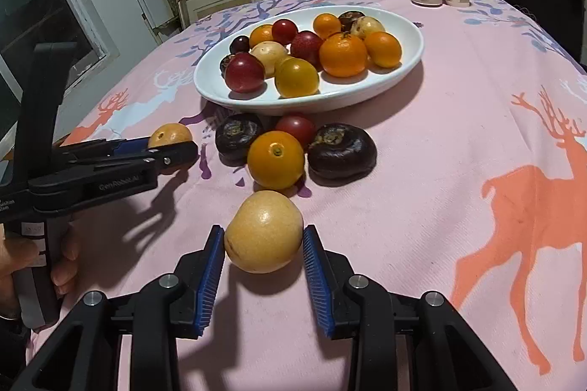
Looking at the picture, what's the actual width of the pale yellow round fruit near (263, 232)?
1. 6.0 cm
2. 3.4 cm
2

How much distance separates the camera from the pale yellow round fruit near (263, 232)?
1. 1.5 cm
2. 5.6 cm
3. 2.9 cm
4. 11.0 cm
4

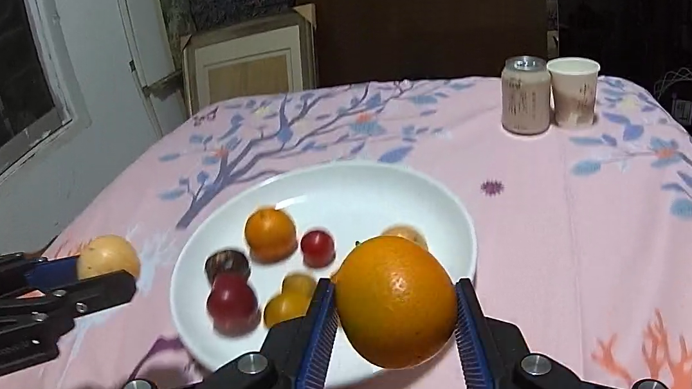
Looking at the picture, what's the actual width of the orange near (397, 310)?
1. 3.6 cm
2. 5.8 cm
1

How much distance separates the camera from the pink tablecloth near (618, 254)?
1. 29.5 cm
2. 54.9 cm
1

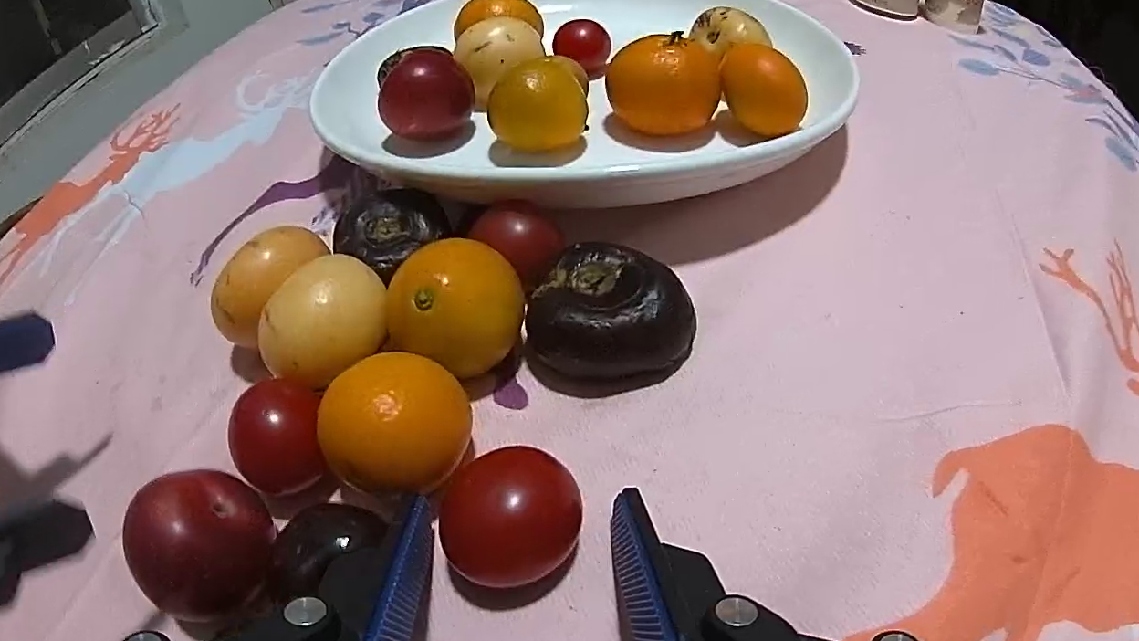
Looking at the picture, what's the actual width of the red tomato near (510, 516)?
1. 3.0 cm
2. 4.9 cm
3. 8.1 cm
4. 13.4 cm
1

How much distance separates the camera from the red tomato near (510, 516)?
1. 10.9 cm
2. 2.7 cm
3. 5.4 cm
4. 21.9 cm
1

